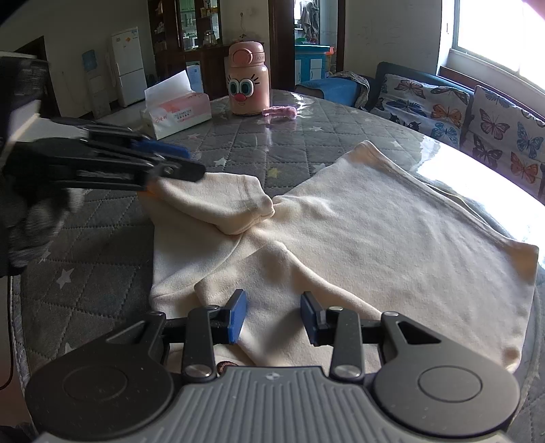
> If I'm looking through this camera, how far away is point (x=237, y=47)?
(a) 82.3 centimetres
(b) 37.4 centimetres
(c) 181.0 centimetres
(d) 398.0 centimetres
b
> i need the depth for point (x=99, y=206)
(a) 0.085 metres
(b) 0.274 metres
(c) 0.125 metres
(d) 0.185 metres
b
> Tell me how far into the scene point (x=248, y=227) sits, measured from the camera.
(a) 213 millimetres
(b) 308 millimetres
a
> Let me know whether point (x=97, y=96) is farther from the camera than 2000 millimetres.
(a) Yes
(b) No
a
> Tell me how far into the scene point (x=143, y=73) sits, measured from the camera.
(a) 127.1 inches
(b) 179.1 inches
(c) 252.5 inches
a
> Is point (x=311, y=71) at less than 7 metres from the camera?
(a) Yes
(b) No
a
